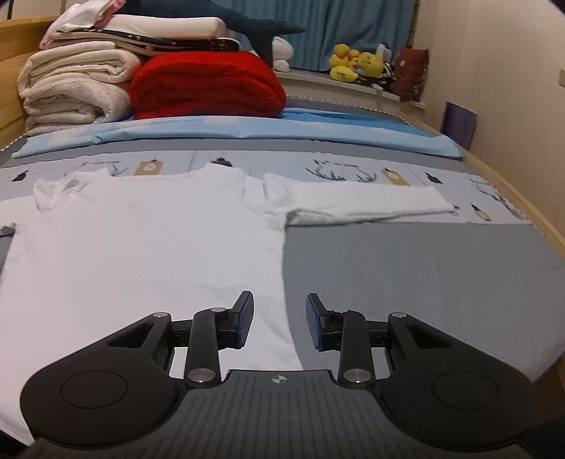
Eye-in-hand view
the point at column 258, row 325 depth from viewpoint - 26.7 cm.
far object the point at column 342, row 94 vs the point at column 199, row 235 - The point at column 342, row 94.
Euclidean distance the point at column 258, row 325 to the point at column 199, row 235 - 16.9 cm.
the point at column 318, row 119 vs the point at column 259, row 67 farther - The point at column 318, row 119.
